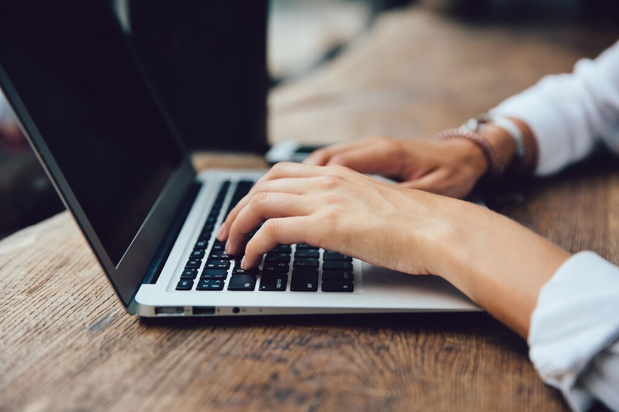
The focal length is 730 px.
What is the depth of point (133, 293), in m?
0.436
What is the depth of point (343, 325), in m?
0.427
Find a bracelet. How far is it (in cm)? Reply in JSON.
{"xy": [476, 139], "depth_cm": 60.6}
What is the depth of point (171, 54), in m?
0.679
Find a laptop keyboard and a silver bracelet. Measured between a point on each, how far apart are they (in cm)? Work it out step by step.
Laptop keyboard: pixel (271, 266), depth: about 45.9 cm
Silver bracelet: pixel (512, 134), depth: about 63.1 cm
Offset across the image: about 22.3 cm
Depth offset = 63.1 - 45.9 = 17.2 cm
Straight-line distance = sqrt(offset across the image^2 + depth offset^2) = sqrt(22.3^2 + 17.2^2) = 28.2 cm
